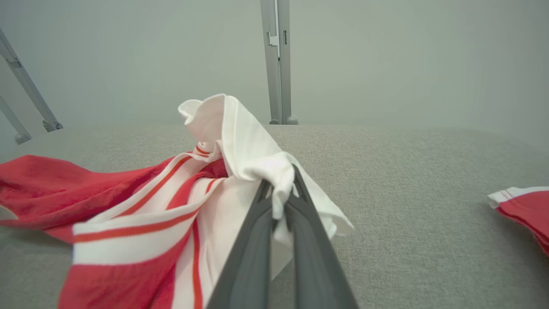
**Of pixel (399, 249) and pixel (377, 110), is the latter farther from the camera?**
yes

**Is pixel (116, 28) more in the foreground than pixel (485, 62)?**
no

**From where this photo was taken, how far away is pixel (242, 28)?**
578 mm

**please estimate depth for pixel (492, 28)**
486 mm

**what is distance of pixel (277, 114) to the camera**
717 mm

